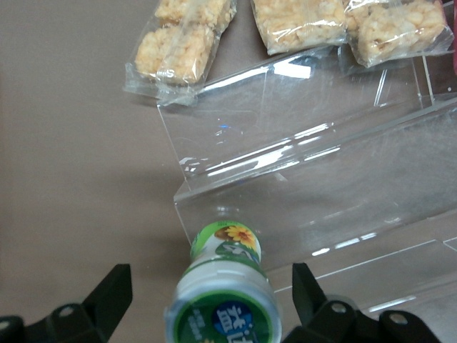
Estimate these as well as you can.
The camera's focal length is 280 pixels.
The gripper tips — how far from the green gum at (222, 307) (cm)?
3.5 cm
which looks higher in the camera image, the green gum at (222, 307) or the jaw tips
the jaw tips
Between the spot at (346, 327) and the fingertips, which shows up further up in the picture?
the fingertips
